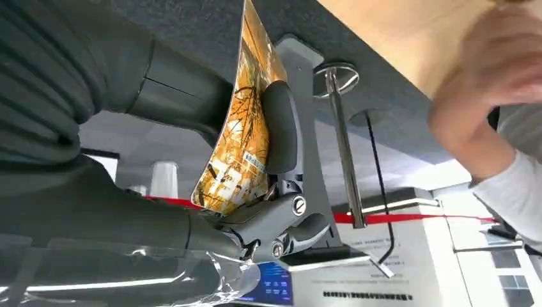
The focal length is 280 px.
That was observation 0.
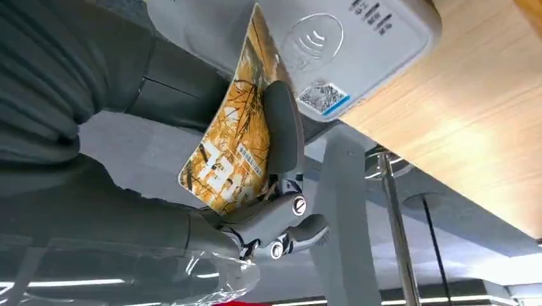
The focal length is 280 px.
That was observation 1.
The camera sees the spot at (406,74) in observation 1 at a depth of eighteen centimetres.
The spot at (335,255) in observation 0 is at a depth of one hundred nine centimetres.
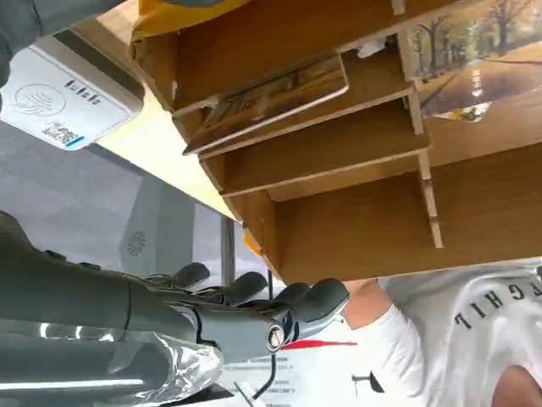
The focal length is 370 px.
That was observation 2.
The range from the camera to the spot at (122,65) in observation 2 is twenty-three centimetres.
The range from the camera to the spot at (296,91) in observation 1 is fifteen centimetres.
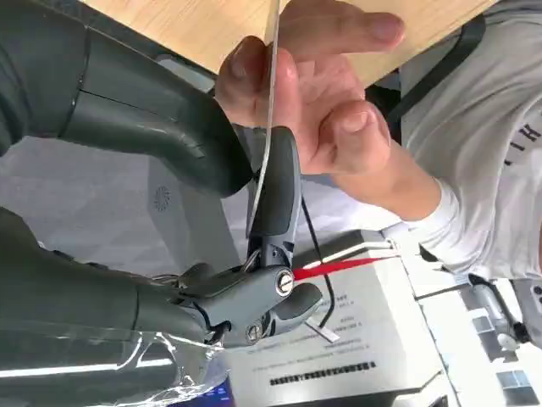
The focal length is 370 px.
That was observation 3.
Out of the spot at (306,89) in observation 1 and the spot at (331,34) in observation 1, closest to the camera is the spot at (331,34) in observation 1.
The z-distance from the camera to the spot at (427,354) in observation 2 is seventy-two centimetres.
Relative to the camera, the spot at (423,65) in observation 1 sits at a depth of seventeen centimetres.
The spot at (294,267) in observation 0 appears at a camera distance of ninety-two centimetres.
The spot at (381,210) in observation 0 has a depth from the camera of five hundred fifteen centimetres.
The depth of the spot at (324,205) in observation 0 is one hundred twenty-two centimetres.
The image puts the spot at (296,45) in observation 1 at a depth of thirteen centimetres.
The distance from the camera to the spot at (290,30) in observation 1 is thirteen centimetres.
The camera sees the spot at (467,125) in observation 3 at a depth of seventy-four centimetres.
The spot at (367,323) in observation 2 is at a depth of sixty-eight centimetres.
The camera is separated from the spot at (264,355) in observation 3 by five hundred ninety-two centimetres.
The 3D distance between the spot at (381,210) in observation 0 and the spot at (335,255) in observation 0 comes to four hundred forty-nine centimetres.
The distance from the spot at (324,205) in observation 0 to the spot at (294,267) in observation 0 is thirty-seven centimetres.
